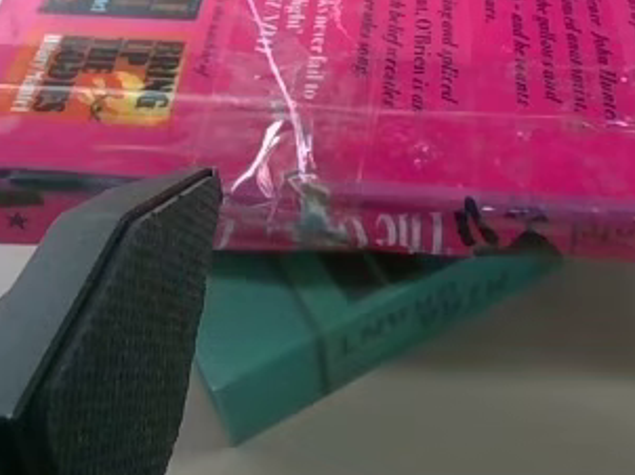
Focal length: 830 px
Input: Estimate the camera's range to the surface at (x=566, y=236).
Output: I'd estimate 188 mm.
Input: Please tell me the depth of the surface at (x=331, y=398) as seen from the camera.
Output: Roughly 239 mm from the viewpoint.
Input: What's the depth of the surface at (x=240, y=423) in this frame?
Output: Looks like 223 mm.
Input: Quick one: depth of the surface at (x=606, y=225)?
Output: It's about 184 mm away.
Input: Camera distance of the surface at (x=556, y=202)?
Output: It's 184 mm away.
